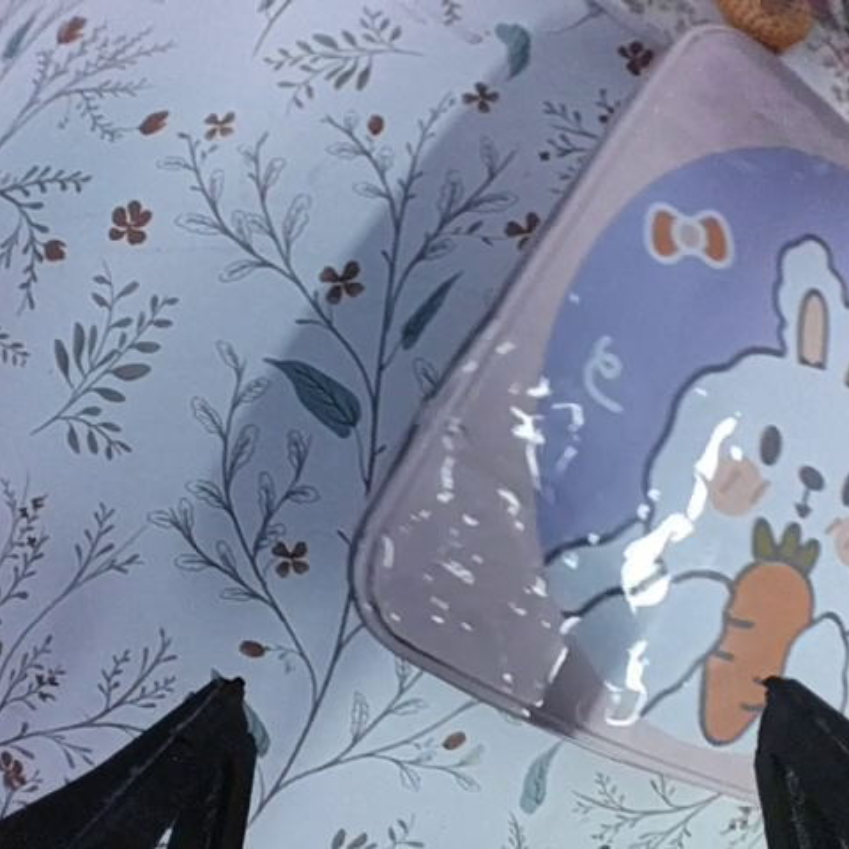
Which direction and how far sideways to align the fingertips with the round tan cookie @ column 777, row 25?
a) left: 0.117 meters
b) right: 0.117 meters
b

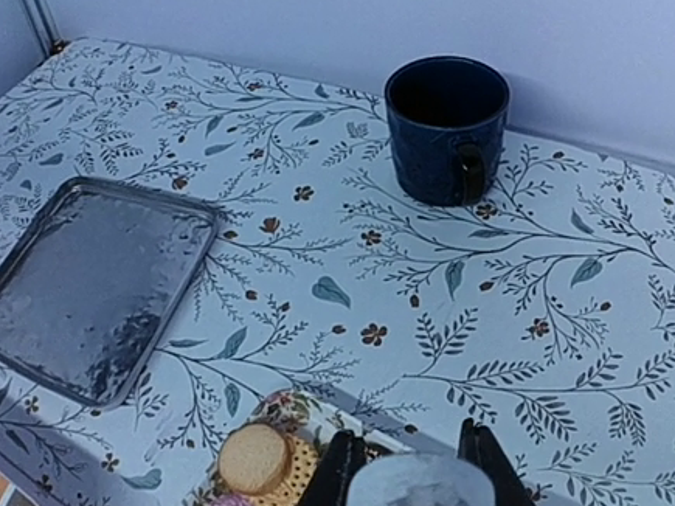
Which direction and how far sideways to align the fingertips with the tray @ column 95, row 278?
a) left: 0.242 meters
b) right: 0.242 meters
a

